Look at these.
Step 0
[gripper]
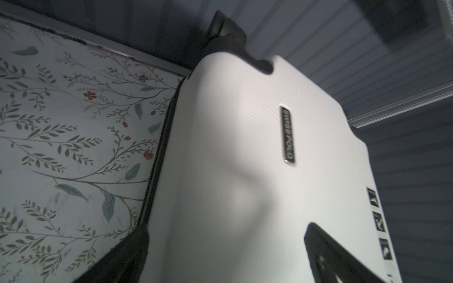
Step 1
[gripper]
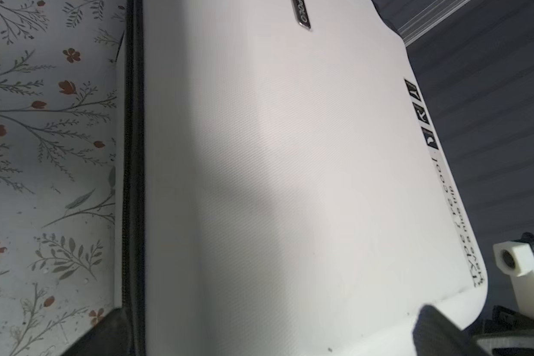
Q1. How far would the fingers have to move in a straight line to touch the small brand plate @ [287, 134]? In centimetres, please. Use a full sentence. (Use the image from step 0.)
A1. The distance from the fingertips to the small brand plate @ [287, 134] is 9.7 cm.

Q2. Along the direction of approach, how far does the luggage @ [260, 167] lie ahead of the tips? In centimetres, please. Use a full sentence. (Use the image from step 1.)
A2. Moving straight along its axis, the tool tip reaches the level of the luggage @ [260, 167] after 6.3 cm.

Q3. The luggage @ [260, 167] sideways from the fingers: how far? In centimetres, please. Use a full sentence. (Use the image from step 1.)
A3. Measured sideways from the fingers, the position of the luggage @ [260, 167] is 0.4 cm left.

